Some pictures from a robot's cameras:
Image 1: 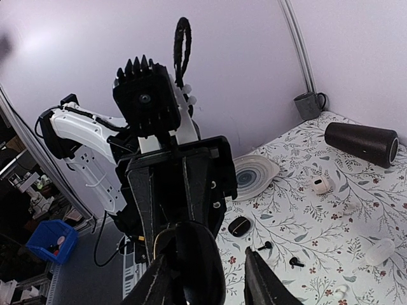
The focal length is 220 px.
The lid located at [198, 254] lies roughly 1 centimetre from the fingertips.
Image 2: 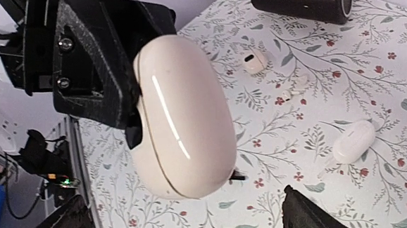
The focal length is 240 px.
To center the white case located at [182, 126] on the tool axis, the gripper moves 0 centimetres left and 5 centimetres up.
